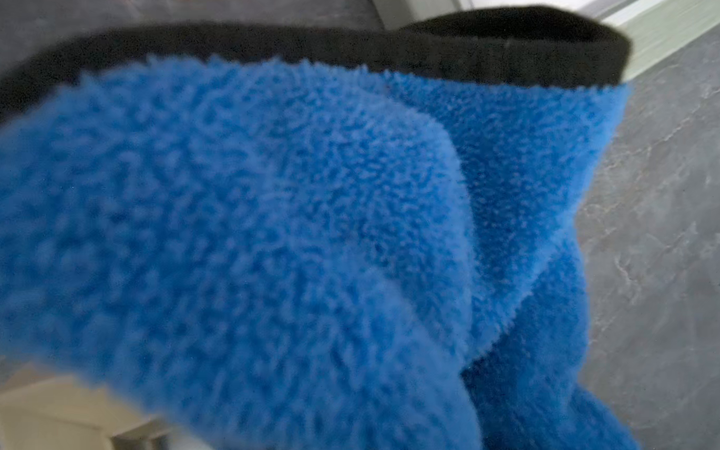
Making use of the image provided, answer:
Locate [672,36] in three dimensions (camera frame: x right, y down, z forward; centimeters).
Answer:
(13.8, -7.8, 14.3)

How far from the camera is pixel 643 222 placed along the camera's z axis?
0.491 feet

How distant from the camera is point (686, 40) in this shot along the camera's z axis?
0.145 meters

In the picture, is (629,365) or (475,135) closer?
(475,135)

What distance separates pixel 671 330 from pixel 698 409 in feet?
0.143

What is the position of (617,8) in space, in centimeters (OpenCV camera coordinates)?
(10.6, -8.3, 13.4)

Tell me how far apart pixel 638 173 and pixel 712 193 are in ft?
0.158

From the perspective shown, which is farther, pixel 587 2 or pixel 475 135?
pixel 587 2

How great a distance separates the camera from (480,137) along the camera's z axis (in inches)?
2.60

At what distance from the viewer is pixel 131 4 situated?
9.7 centimetres

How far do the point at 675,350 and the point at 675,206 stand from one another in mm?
63

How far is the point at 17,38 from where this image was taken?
0.304 feet

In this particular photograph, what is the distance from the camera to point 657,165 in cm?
14.8

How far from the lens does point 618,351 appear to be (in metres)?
0.153

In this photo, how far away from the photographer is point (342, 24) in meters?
0.109

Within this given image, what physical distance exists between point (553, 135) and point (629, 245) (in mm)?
119

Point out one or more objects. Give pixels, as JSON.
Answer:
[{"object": "cloth", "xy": [253, 238]}]

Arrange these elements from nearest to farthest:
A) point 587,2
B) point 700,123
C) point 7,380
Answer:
point 7,380
point 587,2
point 700,123
